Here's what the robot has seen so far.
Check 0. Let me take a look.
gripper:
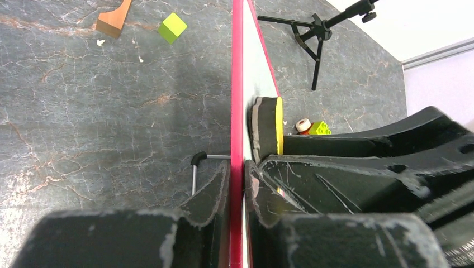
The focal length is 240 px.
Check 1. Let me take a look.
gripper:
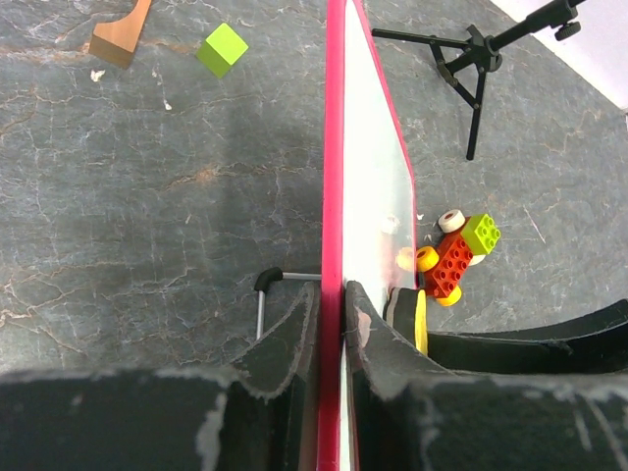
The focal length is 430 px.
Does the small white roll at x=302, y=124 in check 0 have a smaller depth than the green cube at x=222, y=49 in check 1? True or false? False
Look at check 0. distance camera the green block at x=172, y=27 31.5 cm
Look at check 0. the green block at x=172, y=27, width 3.5 cm
